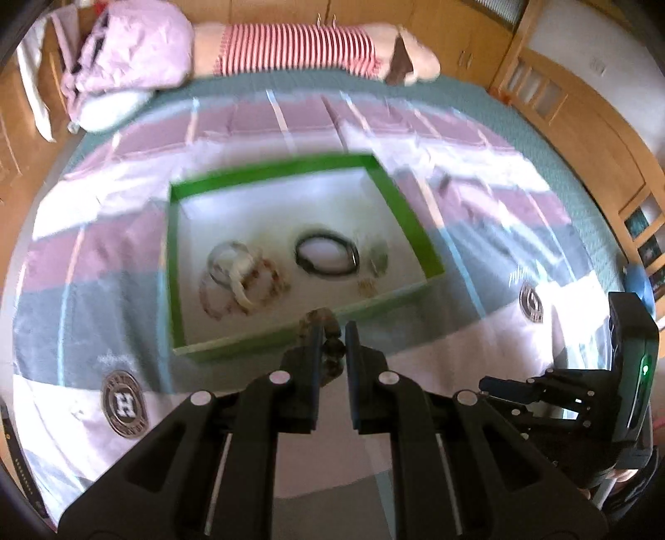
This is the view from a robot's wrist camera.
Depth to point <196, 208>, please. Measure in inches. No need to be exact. 12 inches.
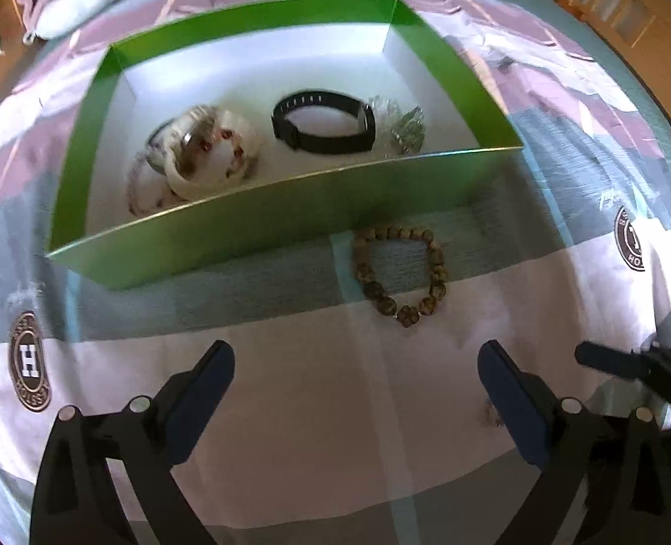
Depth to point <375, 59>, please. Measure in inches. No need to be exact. 10 inches.
